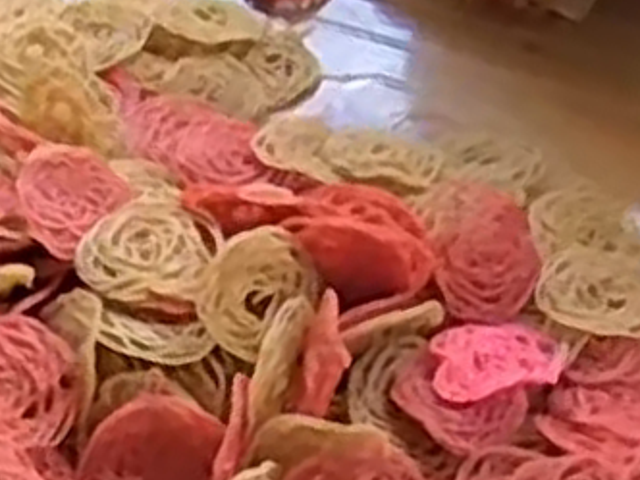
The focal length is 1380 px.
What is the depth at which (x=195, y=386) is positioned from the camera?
0.58m

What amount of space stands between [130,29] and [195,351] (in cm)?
27.5

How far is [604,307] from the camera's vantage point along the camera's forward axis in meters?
0.64

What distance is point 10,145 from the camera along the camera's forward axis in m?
0.66

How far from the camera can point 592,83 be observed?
77.0 centimetres

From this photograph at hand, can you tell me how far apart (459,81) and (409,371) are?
22.7 centimetres

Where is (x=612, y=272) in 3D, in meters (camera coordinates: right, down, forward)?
(0.139, 0.016, 0.655)

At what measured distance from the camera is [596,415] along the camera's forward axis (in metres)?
0.60

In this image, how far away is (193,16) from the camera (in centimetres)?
80.9

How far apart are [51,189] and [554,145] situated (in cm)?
26.8

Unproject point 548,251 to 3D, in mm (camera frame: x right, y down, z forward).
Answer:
(110, 6, 661)

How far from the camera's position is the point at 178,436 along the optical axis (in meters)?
0.56

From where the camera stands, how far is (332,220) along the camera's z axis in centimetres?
60.7

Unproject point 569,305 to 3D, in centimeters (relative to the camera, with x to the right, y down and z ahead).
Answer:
(11.5, 3.0, 63.1)

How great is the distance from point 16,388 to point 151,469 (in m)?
0.06

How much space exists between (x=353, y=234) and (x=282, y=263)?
0.112 ft

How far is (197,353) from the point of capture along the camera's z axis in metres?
0.58

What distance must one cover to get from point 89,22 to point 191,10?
0.203 ft
